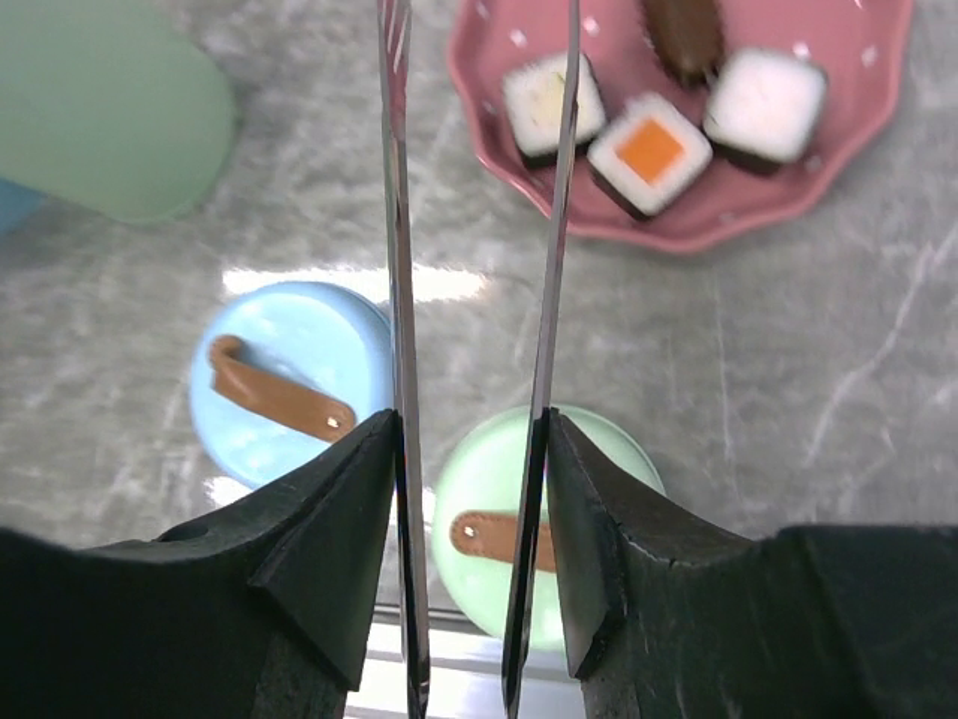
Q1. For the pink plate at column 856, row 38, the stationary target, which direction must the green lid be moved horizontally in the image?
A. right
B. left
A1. A.

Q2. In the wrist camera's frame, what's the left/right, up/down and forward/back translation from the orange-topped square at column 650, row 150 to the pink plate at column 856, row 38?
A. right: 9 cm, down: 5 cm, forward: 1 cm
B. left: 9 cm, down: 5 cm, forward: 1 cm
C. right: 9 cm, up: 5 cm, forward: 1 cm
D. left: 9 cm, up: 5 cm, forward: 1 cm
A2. C.

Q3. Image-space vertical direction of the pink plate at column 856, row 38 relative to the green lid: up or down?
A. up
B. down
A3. A.

